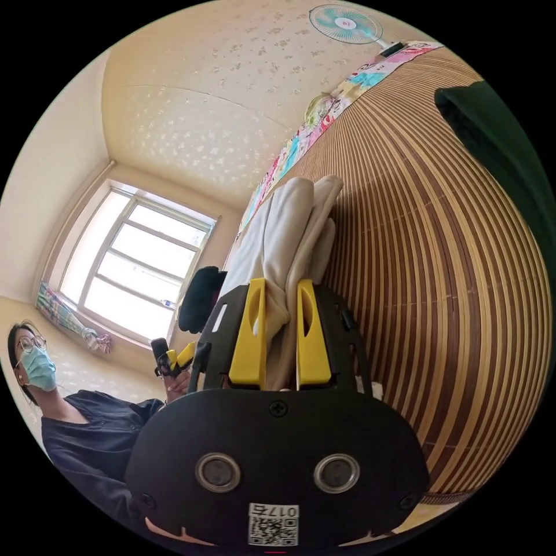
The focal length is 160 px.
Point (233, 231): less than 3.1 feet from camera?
Nope
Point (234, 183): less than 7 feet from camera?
Yep
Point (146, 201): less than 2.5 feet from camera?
Nope
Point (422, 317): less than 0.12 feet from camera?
Nope
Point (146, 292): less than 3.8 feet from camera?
Nope
